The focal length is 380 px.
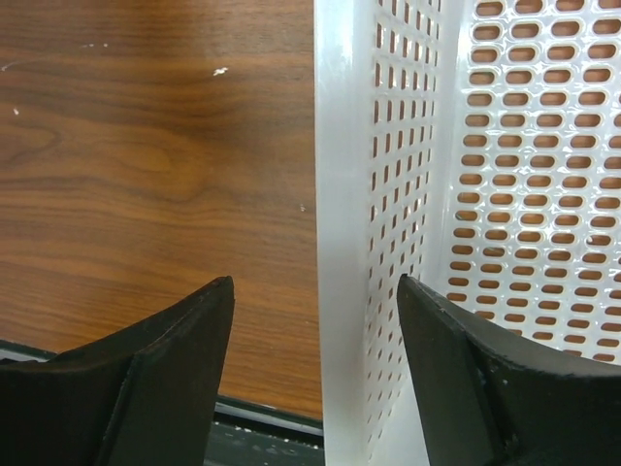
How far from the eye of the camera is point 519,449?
0.211ft

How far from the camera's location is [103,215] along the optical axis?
259 millimetres

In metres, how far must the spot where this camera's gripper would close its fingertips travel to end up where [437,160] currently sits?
0.090

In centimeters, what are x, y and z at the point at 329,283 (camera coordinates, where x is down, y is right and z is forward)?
(1.4, 0.4, 12.3)

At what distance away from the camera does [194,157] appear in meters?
0.229

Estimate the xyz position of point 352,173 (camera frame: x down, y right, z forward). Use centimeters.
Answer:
(-1.9, 1.0, 11.0)

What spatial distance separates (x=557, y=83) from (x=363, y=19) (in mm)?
121

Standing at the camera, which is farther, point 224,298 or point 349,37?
point 224,298

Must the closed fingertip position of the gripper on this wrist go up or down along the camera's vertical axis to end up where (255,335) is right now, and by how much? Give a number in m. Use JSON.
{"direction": "down", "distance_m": 0.048}

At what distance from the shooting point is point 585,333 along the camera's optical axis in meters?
0.204

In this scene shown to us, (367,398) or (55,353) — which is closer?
(367,398)

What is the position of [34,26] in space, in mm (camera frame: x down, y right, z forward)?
(-127, -170, 226)

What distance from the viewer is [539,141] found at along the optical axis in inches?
7.11

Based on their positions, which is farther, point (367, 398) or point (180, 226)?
point (180, 226)

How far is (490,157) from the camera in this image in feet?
0.617

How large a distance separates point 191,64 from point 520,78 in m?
0.170

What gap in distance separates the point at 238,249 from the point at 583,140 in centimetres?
19.4

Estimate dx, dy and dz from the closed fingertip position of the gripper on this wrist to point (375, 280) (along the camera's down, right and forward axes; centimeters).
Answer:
(-0.4, 2.1, -1.8)

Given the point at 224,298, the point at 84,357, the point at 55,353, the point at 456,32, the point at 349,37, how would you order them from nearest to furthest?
the point at 84,357 → the point at 349,37 → the point at 224,298 → the point at 456,32 → the point at 55,353

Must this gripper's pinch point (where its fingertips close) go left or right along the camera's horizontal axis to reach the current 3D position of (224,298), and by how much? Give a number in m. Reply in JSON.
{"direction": "left", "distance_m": 0.032}

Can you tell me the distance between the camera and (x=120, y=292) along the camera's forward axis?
279mm

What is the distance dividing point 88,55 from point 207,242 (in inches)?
5.13

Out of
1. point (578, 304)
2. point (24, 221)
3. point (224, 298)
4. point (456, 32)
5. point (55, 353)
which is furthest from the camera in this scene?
point (55, 353)

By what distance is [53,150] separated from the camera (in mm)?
252

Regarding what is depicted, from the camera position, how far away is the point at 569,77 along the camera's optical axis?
170 mm

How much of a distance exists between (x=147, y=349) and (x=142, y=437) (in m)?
0.016

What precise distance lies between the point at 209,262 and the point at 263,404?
11.6cm
